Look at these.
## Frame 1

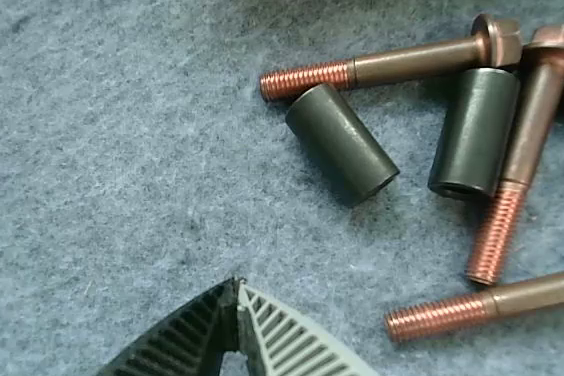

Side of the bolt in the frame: right.
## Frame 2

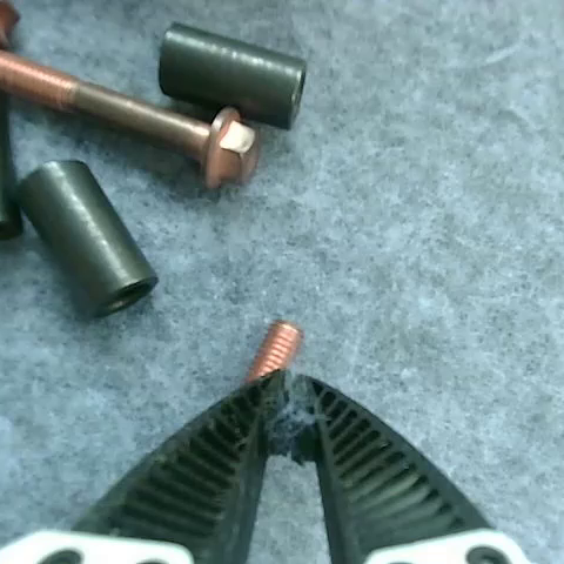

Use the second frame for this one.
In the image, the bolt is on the left.
